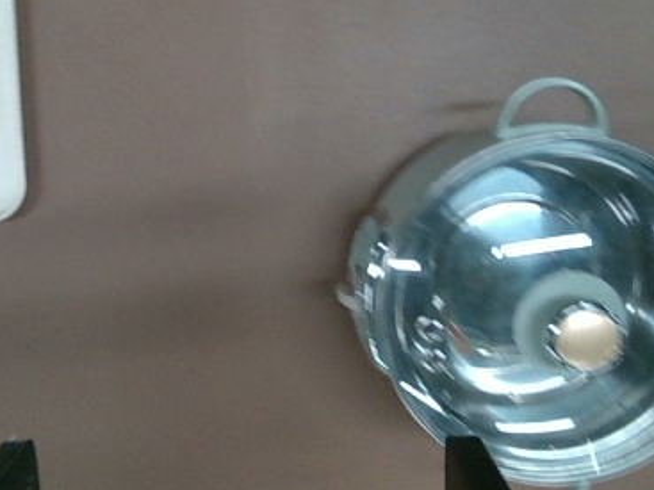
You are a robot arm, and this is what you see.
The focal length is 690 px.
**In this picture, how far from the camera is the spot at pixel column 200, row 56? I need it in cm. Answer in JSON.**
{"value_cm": 56.9}

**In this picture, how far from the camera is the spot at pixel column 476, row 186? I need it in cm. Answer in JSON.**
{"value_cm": 56.9}

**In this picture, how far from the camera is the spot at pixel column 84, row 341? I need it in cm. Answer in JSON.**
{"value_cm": 61.2}

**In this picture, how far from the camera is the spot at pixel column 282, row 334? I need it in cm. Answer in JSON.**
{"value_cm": 61.4}

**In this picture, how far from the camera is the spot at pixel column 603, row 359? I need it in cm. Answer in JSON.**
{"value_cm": 42.6}

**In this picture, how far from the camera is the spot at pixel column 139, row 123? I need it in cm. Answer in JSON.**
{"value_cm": 57.8}

